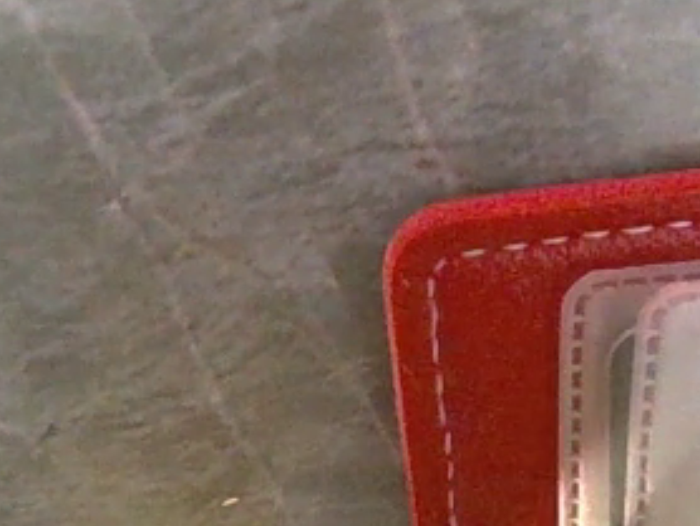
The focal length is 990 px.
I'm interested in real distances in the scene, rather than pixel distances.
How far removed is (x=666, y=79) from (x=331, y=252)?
2.7 centimetres

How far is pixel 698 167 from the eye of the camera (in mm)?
72

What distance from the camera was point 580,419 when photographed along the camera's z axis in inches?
3.11

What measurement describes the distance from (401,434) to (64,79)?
0.04 meters

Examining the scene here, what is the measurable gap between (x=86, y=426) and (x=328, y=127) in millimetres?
32

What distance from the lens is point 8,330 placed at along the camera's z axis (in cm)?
7.7

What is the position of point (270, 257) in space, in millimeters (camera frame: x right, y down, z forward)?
(-6, 0, 75)

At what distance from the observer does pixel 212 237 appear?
0.07 meters

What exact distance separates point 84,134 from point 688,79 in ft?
0.14

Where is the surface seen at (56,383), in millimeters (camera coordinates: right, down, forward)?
(-23, 10, 79)

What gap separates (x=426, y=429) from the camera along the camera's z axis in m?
0.08

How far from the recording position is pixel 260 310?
0.08 m

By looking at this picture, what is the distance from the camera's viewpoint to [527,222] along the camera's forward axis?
0.239 feet

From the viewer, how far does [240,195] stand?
0.07m

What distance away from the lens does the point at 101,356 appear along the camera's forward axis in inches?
3.06

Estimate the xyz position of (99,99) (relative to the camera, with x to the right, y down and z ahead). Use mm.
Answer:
(-17, -11, 69)

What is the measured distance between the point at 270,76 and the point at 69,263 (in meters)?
0.02
